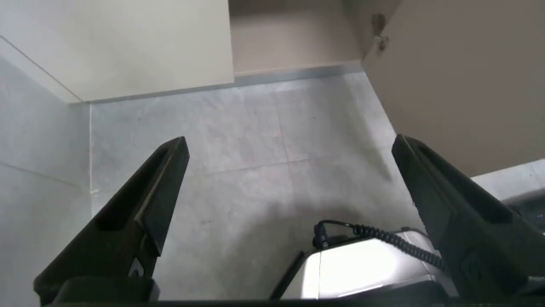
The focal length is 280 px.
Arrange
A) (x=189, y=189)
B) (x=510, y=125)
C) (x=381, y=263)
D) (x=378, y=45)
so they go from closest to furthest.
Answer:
(x=510, y=125) → (x=381, y=263) → (x=378, y=45) → (x=189, y=189)

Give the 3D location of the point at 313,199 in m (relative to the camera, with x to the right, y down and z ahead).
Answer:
(0.122, 0.119, 0.804)

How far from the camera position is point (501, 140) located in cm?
44.2

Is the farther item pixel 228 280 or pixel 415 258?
pixel 228 280

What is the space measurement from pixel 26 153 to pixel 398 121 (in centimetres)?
82.8

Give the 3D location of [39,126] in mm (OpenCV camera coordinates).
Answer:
(-509, -70, 590)

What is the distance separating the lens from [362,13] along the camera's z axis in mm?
744

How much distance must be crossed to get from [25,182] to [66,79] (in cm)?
23.7

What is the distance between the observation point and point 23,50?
1.670 ft

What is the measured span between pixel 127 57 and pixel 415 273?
0.737 m

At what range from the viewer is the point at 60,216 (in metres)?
0.621

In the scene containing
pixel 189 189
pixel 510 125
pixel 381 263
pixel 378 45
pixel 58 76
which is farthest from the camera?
pixel 189 189

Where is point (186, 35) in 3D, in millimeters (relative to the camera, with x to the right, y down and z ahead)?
(-179, -256, 568)

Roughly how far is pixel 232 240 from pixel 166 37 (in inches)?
20.79

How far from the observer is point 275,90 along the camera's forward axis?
2.929 ft

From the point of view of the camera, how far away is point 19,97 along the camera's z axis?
1.777ft

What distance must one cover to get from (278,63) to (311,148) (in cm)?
27.2

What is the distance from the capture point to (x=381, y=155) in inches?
34.21

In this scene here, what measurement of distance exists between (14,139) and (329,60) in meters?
0.749

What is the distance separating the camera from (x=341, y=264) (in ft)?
1.671

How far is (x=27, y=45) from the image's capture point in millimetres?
499

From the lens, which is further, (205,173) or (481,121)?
(205,173)
